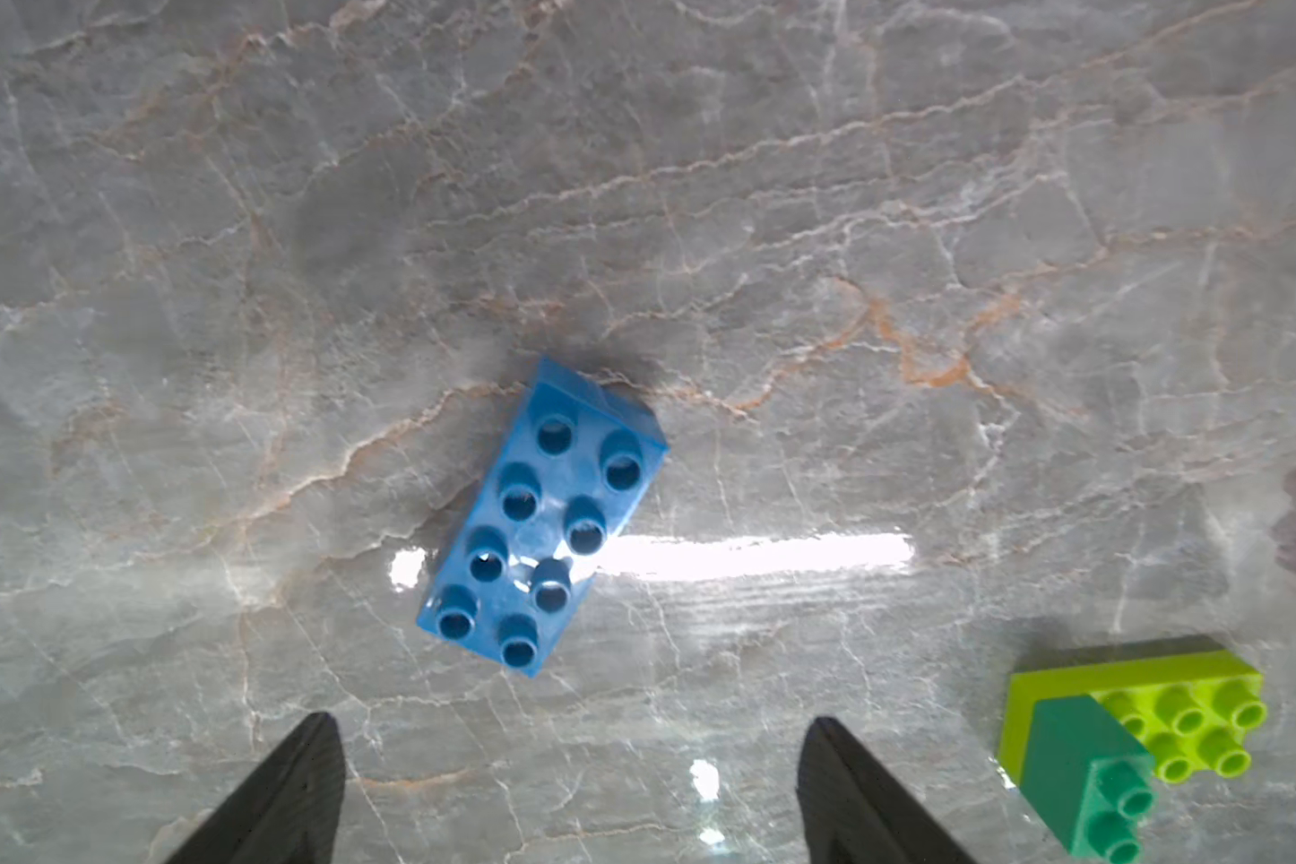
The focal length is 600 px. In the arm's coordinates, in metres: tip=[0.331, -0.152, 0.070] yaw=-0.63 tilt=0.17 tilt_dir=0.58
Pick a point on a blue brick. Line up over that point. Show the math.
Blue brick: at (542, 517)
Where the gripper would land: (552, 602)
Gap right in the image ≈ -0.002 m
Gap up in the image ≈ 0.017 m
Image right, in the arm's axes = (cos(yaw), sin(yaw)) = (cos(-0.63), sin(-0.63)) = (0.808, -0.589)
Image up, in the arm's axes = (-sin(yaw), cos(yaw)) = (0.589, 0.808)
Move = gap right × image right + gap up × image up = -0.002 × (0.808, -0.589) + 0.017 × (0.589, 0.808) = (0.008, 0.015) m
Target = tip + move = (0.331, -0.152) + (0.008, 0.015) = (0.339, -0.137) m
Length of the move = √(0.008² + 0.015²) = 0.017 m
Lined up already (within 0.02 m)? 0.017 < 0.02, so yes
